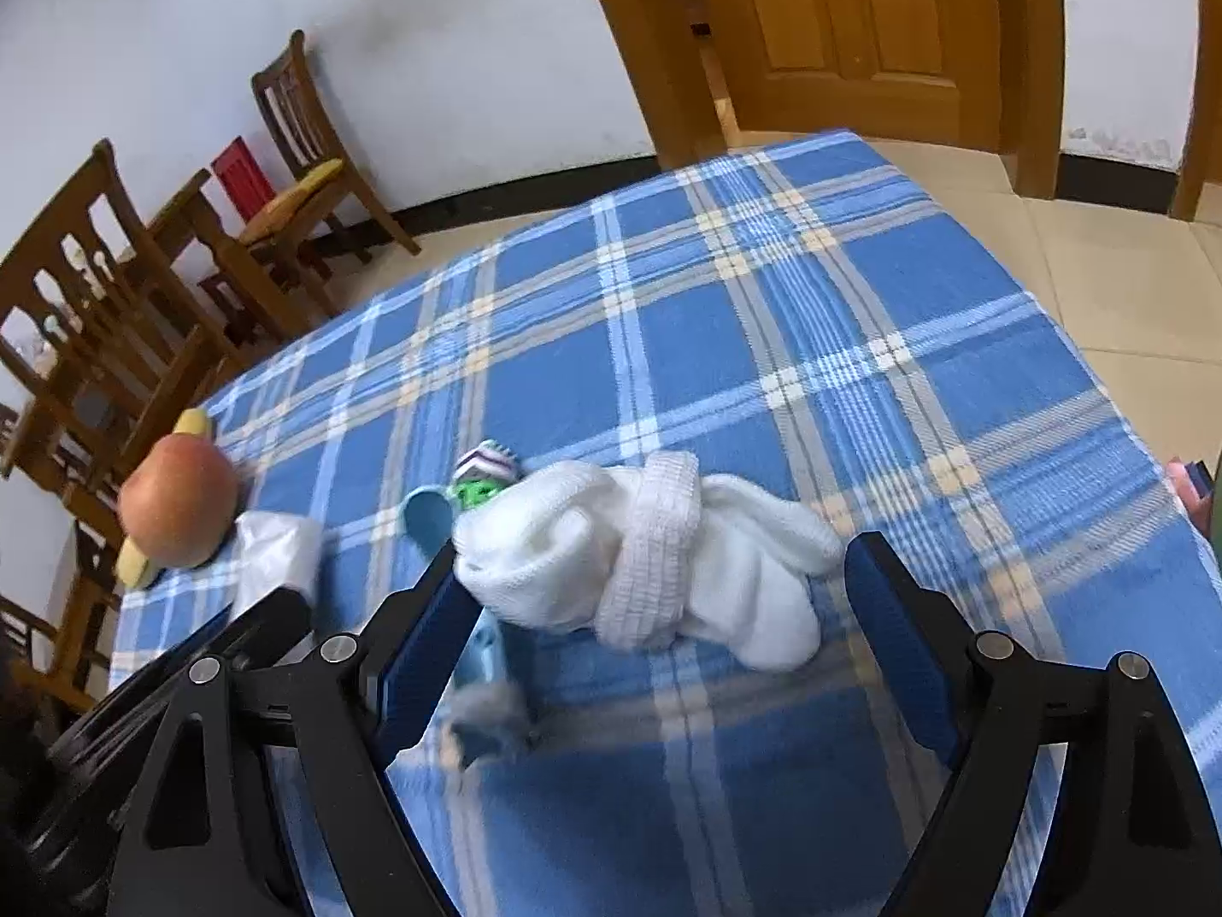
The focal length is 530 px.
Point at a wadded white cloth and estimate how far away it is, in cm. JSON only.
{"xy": [648, 554], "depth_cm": 10.3}
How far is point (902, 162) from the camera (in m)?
1.157
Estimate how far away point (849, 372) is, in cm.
15.7
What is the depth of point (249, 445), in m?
0.241
